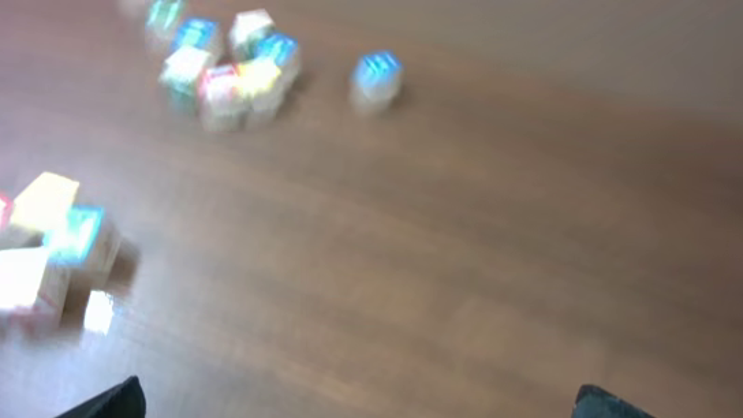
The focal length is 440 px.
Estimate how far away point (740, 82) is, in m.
0.405
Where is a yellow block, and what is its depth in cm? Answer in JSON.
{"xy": [45, 200], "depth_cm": 27.8}
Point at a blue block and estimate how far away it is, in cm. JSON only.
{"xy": [197, 29], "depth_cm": 40.9}
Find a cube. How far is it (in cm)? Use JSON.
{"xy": [377, 77], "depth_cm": 39.2}
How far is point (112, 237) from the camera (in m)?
0.287
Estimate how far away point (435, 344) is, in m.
0.266
